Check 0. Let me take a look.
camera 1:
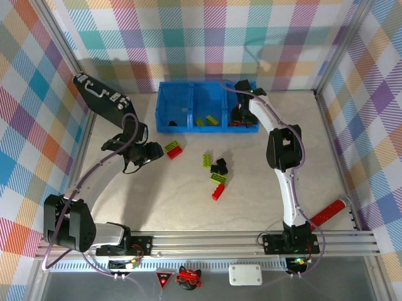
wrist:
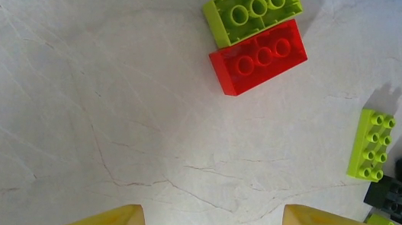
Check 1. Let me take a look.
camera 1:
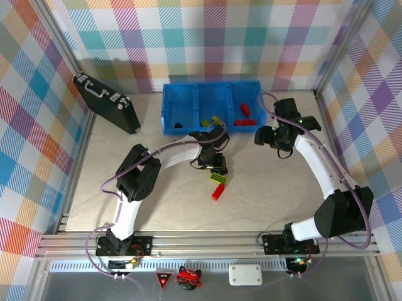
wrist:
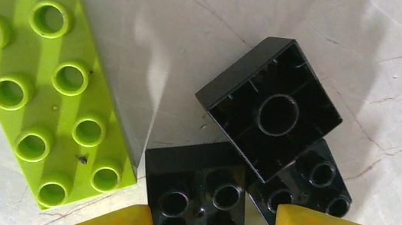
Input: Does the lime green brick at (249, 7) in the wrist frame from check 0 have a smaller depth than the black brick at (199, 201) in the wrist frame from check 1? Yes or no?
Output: no
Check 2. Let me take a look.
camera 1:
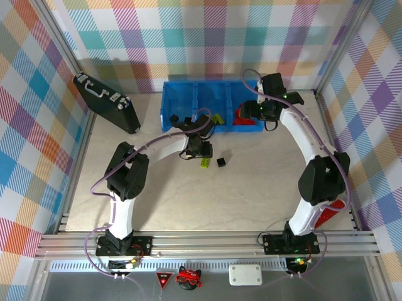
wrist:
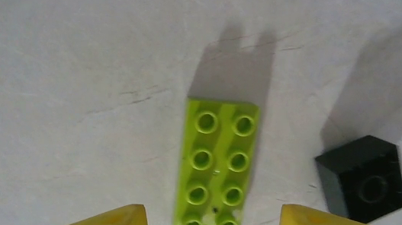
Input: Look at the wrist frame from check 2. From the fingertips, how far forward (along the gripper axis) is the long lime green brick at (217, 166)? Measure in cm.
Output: 3.8 centimeters
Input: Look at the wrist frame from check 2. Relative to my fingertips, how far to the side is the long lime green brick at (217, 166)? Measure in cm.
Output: 0.2 centimeters right
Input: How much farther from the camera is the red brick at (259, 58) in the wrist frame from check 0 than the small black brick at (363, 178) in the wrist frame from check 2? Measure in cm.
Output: 7.6 centimeters
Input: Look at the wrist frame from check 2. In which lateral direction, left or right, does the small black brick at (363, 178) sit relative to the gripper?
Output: right
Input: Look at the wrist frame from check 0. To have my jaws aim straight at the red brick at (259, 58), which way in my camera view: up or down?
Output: up
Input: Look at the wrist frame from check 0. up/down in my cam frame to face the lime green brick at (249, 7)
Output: up
